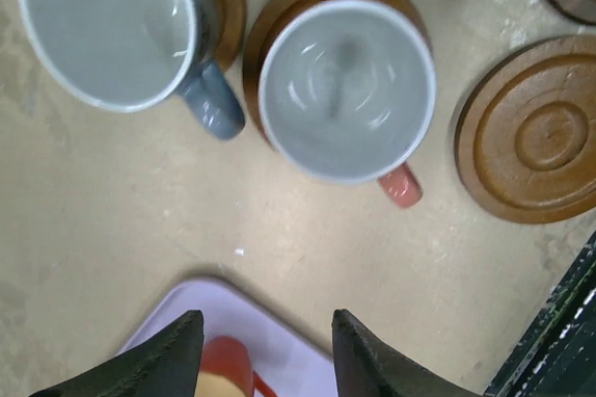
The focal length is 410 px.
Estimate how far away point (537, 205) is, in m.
0.255
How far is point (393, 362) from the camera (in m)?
0.093
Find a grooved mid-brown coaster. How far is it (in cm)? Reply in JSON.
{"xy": [537, 132], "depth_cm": 23.9}
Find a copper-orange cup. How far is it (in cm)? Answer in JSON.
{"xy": [227, 380], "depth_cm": 28.8}
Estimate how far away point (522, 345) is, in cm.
31.9
